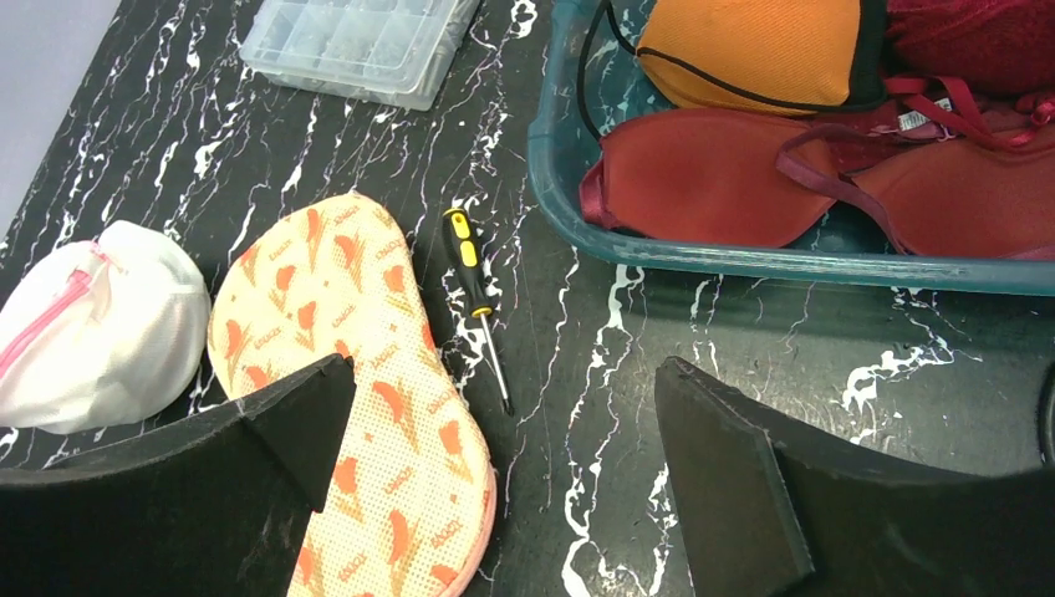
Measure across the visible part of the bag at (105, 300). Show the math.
True size ≈ 15.9 cm
Edge pixels: (105, 230), (105, 425)
Apparent size = 425 − 230 = 195 px
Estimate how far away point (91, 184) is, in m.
0.587
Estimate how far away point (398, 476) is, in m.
0.335
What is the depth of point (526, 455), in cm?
35.8
